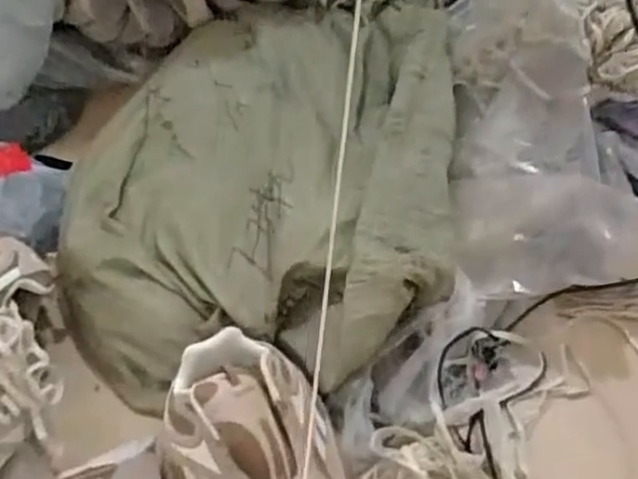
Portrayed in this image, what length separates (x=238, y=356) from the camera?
0.759 metres

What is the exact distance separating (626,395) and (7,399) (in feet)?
2.082

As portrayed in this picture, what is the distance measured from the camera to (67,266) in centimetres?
83.7

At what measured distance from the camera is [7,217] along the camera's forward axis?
89.4cm

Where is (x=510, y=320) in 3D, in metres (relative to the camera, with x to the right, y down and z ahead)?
(0.215, 0.090, 0.810)

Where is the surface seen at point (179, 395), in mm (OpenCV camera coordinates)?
(-127, 141, 689)

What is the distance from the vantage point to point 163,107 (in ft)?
3.060

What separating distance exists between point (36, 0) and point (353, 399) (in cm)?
66.8

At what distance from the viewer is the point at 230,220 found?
0.839 m

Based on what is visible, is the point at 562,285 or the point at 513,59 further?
the point at 513,59

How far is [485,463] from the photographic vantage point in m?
0.747

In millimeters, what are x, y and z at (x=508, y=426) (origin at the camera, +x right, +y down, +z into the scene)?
(200, 195, 773)

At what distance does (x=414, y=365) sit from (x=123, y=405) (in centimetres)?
32.2

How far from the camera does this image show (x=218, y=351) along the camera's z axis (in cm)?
75.2

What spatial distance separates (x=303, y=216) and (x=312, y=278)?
69 millimetres

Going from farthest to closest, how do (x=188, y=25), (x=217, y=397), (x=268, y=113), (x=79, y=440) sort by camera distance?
(x=188, y=25), (x=268, y=113), (x=79, y=440), (x=217, y=397)

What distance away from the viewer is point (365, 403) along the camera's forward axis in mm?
760

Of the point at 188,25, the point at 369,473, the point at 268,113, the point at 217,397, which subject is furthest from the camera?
the point at 188,25

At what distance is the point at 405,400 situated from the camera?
0.758 meters

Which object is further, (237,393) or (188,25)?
(188,25)

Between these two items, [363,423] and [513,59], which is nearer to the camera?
[363,423]

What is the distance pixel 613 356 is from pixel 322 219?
1.212 feet

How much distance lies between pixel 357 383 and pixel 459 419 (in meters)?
0.110
